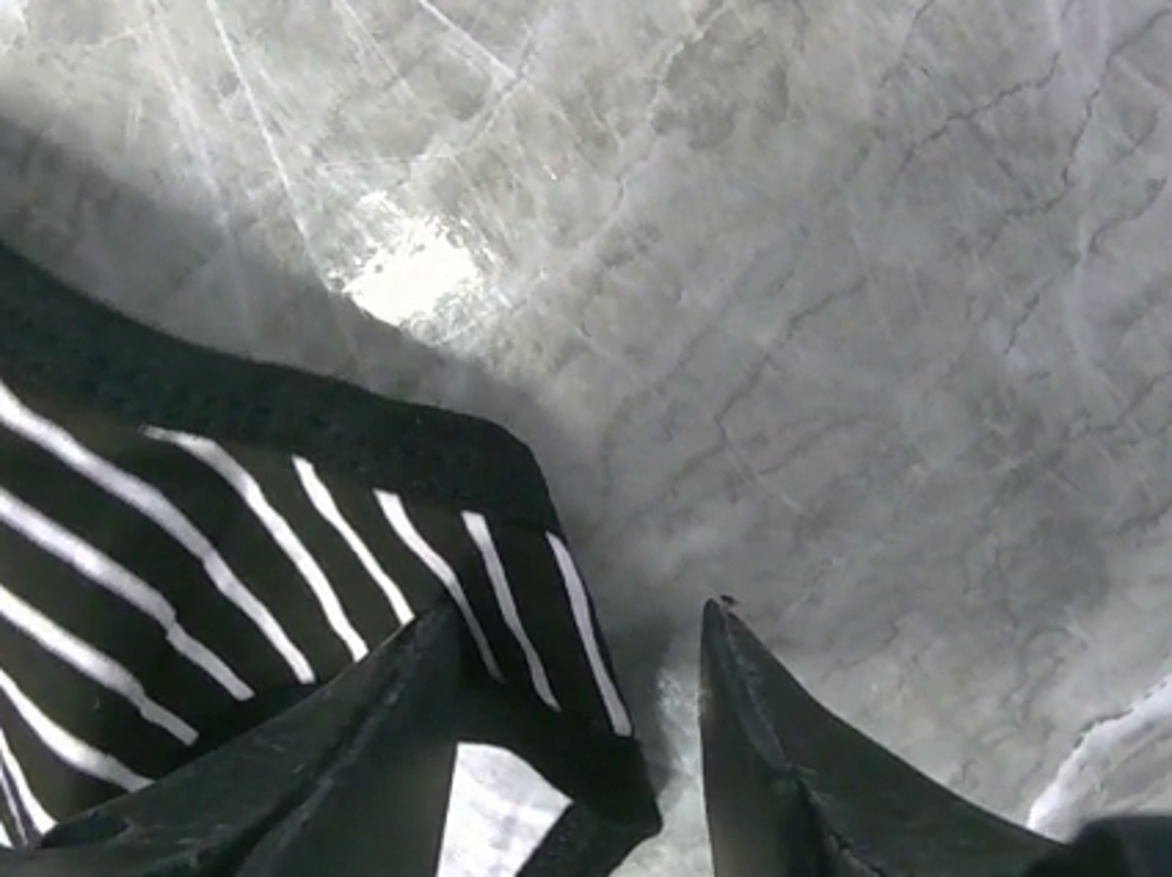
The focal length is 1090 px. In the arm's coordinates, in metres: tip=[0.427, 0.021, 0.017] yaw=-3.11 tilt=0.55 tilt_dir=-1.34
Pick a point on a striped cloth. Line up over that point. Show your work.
Striped cloth: at (1, 597)
Spot straight below the gripper: (574, 636)
Error right in the picture ~ -0.081 m
Error up in the picture ~ 0.005 m
Picture right, in the arm's axes = (cos(yaw), sin(yaw)) = (cos(-3.11), sin(-3.11)) = (-1.000, -0.032)
Picture up, in the arm's axes = (-sin(yaw), cos(yaw)) = (0.032, -1.000)
Move = error right * picture right + error up * picture up = -0.081 * (-1.000, -0.032) + 0.005 * (0.032, -1.000) = (0.081, -0.002) m
Target = tip + move = (0.427, 0.021) + (0.081, -0.002) = (0.508, 0.019) m
Distance to move = sqrt(0.081**2 + (-0.002)**2) = 0.081 m
Lined up already (within 0.02 m)? 0.081 >= 0.02, so no
